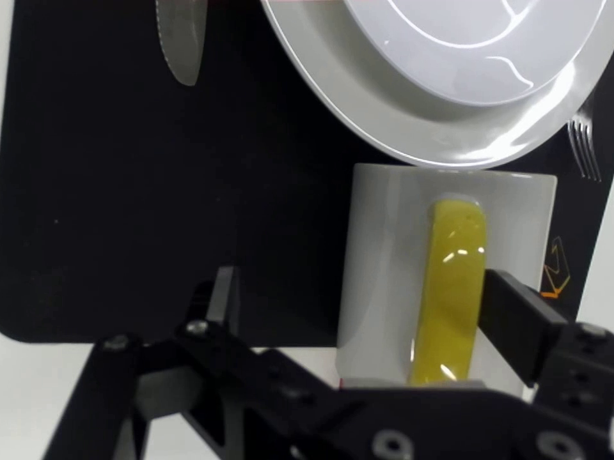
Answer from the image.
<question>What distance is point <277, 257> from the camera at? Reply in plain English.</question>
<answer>Point <277, 257> sits 21.7 centimetres from the camera.</answer>
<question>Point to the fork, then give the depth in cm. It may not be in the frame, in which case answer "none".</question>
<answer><584, 150>, 30.1 centimetres</answer>
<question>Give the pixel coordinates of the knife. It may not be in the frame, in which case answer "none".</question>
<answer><182, 45></answer>
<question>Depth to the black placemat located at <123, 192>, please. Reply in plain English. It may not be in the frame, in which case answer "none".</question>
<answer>The distance between the lens and the black placemat located at <123, 192> is 17.8 centimetres.</answer>
